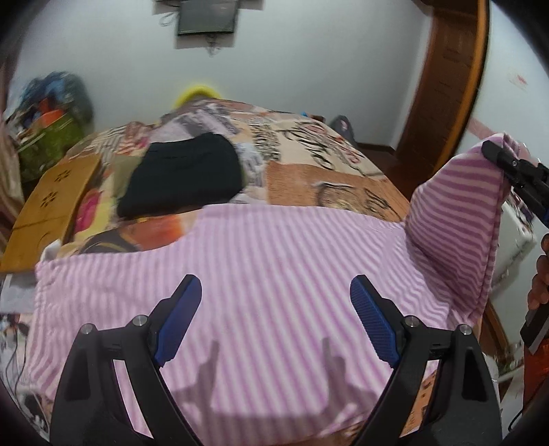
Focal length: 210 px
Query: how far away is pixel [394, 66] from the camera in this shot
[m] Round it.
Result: 1.39
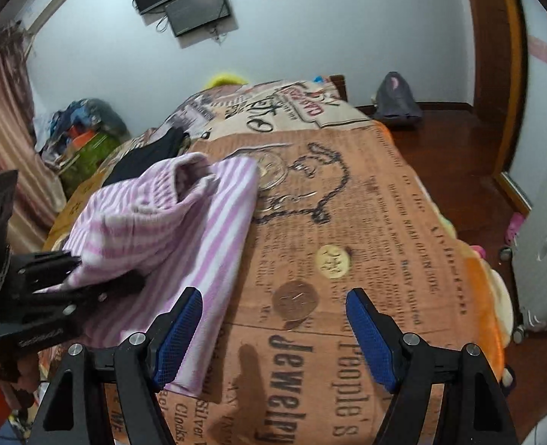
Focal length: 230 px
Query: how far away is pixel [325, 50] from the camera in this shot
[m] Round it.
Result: 1.26
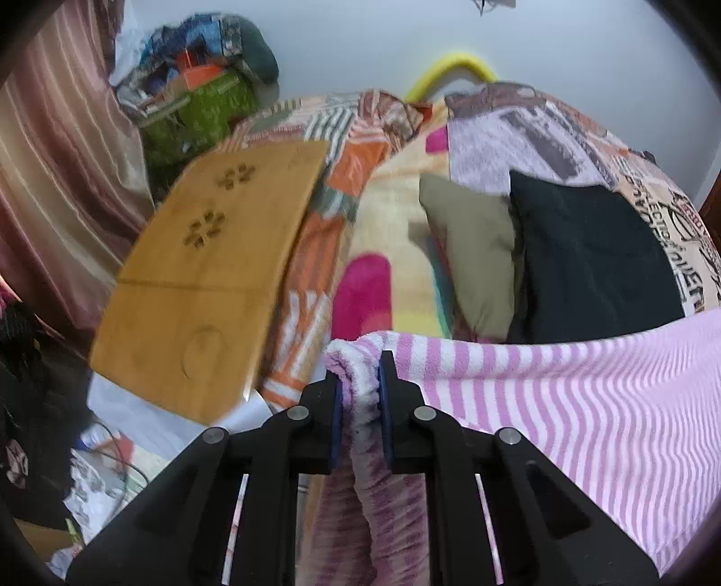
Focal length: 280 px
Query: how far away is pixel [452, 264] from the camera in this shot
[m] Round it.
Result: 0.22
